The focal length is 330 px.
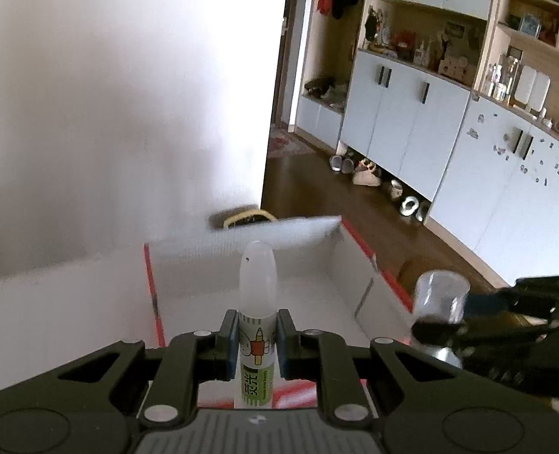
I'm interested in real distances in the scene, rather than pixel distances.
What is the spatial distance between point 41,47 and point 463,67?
80.67 inches

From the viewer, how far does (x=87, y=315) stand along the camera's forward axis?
0.36m

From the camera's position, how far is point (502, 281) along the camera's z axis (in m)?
1.54

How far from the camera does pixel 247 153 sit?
1.24 meters

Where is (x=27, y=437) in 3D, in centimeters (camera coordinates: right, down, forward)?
(-4.6, 3.9, 3.6)

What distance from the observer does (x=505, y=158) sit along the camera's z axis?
1.40m

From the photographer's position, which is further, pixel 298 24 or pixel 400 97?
pixel 298 24

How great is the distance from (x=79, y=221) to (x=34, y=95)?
48.5 cm

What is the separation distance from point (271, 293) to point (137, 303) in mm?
343

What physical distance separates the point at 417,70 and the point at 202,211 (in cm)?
154.1

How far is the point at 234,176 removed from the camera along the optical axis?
1.27 metres

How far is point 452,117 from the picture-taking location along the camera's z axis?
161.0cm

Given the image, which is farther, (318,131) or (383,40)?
(318,131)

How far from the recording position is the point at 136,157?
99.8 cm

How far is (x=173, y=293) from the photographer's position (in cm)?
40.3

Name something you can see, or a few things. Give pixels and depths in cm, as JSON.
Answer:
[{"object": "white table", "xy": [22, 342], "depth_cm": 30.2}, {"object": "glue bottle", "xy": [257, 324], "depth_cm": 11.9}]

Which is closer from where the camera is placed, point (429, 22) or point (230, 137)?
point (230, 137)

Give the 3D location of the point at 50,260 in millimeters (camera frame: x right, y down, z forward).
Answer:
(-865, 119, 1001)
